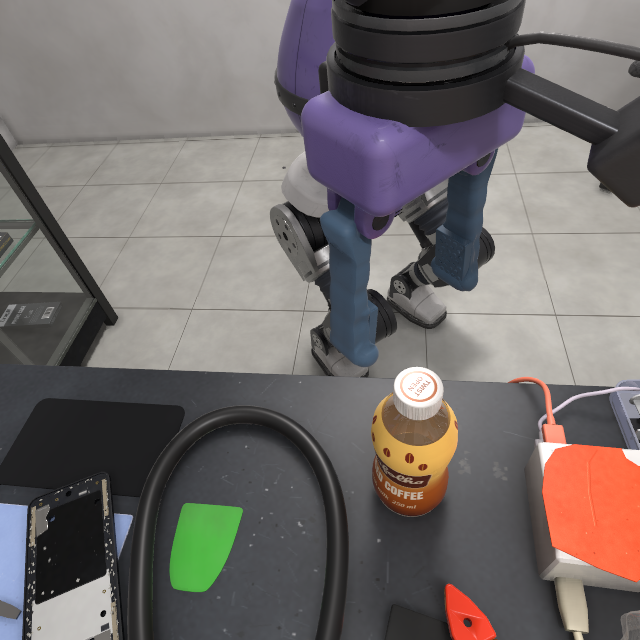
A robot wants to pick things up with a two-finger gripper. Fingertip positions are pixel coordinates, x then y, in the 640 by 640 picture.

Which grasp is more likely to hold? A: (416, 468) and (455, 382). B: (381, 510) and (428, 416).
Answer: A

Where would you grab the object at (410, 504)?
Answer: [[365, 435], [473, 400]]

